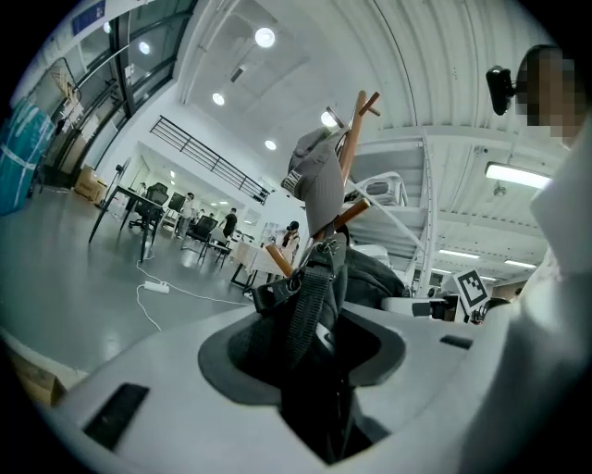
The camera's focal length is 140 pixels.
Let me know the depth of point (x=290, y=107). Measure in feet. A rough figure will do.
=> The photo places point (x=290, y=107) at a depth of 9 feet.
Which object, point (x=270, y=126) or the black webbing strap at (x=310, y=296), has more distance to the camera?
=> Between point (x=270, y=126) and the black webbing strap at (x=310, y=296), the more distant from the lens is point (x=270, y=126).
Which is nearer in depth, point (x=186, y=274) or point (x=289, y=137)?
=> Comparing how far point (x=186, y=274) and point (x=289, y=137) are from the camera, the nearer is point (x=186, y=274).
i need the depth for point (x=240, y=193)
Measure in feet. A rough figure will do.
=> Point (x=240, y=193) sits 13 feet from the camera.
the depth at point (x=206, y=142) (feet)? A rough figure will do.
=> Measured from the camera, point (x=206, y=142) is 10 feet away.
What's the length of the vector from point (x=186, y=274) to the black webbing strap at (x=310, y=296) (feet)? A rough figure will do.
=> Point (x=186, y=274) and the black webbing strap at (x=310, y=296) sit about 6 feet from each other.
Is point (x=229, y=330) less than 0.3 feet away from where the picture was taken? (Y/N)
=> Y
